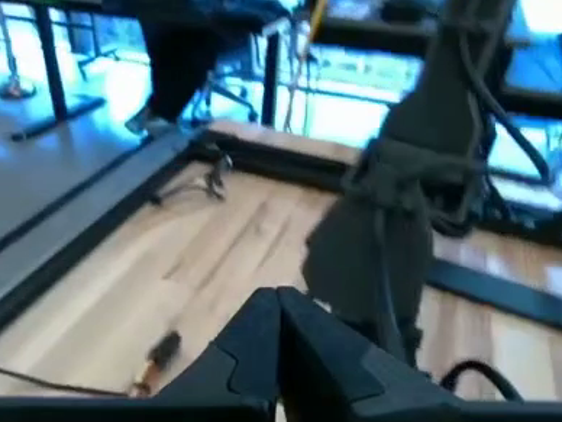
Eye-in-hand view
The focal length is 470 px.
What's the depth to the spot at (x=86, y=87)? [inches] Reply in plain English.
The range from the camera to the spot at (x=86, y=87) is 130.3 in.

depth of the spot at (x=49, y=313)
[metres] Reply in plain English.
From the lens, the spot at (x=49, y=313) is about 0.446 m away.

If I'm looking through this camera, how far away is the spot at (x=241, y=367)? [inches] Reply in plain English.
The spot at (x=241, y=367) has a depth from the camera of 2.6 in.

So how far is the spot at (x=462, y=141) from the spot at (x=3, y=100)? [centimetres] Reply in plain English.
Between the spot at (x=462, y=141) and the spot at (x=3, y=100), the distance is 351.8 cm.

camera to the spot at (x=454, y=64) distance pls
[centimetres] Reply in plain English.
Looking through the camera, the spot at (x=454, y=64) is about 32.7 cm away.

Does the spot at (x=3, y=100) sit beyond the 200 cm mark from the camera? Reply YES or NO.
YES.

